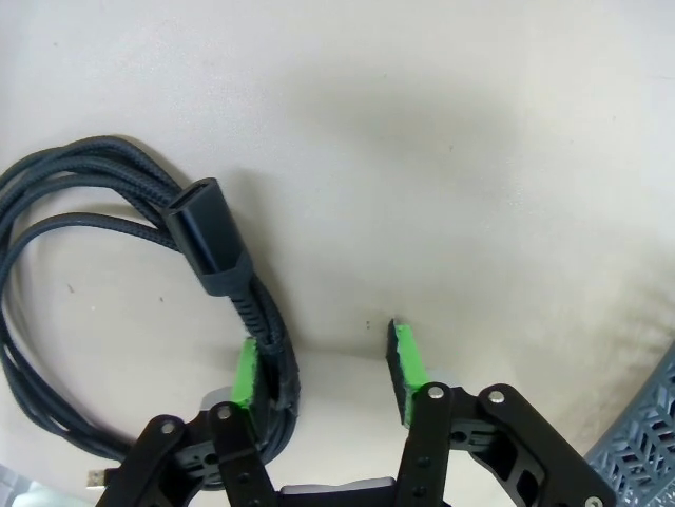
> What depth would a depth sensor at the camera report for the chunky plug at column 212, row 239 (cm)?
About 10.0 centimetres
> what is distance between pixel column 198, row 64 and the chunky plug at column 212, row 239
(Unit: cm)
About 5.8 centimetres
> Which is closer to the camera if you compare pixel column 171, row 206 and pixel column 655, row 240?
Pixel column 171, row 206
